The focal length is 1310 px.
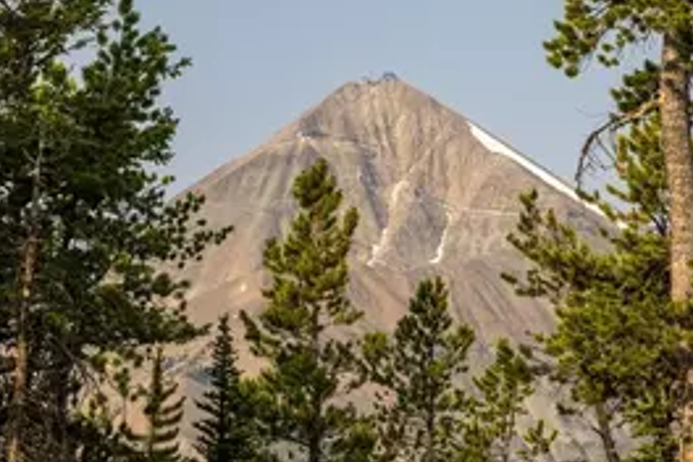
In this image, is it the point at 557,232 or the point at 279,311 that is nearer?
the point at 557,232

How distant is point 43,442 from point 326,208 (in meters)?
24.5

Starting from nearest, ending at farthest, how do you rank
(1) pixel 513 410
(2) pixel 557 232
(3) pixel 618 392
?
(3) pixel 618 392 < (2) pixel 557 232 < (1) pixel 513 410

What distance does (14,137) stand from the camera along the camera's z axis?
75.7 ft

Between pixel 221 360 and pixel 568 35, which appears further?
pixel 221 360

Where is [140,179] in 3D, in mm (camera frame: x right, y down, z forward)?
(-4958, -1235, 31924)

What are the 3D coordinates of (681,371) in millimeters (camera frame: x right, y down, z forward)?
(5258, 2207, 20311)

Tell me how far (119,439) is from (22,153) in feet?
30.4

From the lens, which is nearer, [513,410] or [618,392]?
[618,392]

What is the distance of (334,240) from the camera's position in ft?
172

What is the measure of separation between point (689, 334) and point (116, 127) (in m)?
16.2

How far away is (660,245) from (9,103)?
1411 cm

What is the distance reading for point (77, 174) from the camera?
97.6ft

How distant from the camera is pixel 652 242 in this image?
29.1m

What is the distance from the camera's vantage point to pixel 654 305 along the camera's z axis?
20578 mm

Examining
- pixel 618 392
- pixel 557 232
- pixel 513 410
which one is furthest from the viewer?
pixel 513 410

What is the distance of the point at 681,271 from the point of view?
66.1 ft

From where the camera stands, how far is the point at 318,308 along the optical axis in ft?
173

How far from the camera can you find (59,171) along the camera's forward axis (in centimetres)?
2967

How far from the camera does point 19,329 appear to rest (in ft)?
93.8

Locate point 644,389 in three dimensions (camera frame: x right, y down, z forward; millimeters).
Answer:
(5702, 3040, 24779)

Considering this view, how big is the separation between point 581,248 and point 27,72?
12240 millimetres

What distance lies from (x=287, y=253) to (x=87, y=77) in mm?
21191
